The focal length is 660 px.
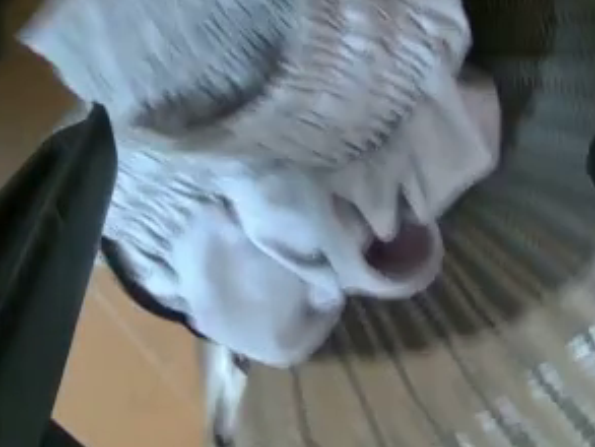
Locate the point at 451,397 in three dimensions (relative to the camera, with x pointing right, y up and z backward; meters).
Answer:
(0.102, -0.113, -0.444)

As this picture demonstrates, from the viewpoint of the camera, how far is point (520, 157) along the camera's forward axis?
0.51m

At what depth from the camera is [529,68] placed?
0.52 m

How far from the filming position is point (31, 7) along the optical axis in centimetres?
53.4

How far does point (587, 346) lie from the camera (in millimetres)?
423

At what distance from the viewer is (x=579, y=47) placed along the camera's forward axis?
1.599 ft

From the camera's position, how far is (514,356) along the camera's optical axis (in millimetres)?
444

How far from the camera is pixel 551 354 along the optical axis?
0.43m

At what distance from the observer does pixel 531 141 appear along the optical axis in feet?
1.65

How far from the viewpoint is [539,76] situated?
1.690 feet
